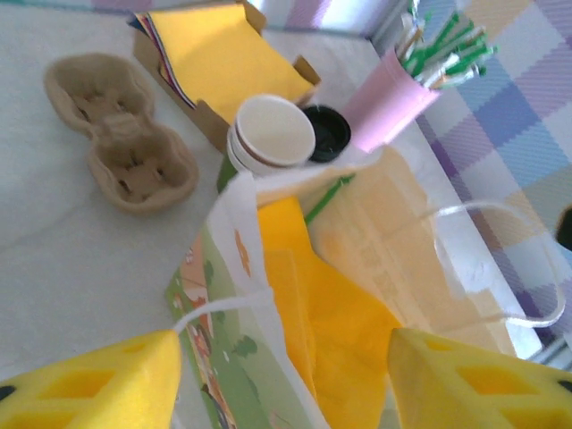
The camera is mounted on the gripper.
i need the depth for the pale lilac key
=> I'd need a view that shows the pale lilac key, and this one doesn't.
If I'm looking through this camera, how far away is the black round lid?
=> Its depth is about 0.561 m.
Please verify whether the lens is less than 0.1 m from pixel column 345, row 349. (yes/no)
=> no
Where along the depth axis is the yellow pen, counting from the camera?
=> I can't see the yellow pen here.
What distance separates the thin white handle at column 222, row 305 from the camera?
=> Depth: 0.165 m.
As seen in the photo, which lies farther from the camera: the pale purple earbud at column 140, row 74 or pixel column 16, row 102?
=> I can't see the pale purple earbud here.
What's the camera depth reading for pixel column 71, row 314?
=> Close to 0.345 m.
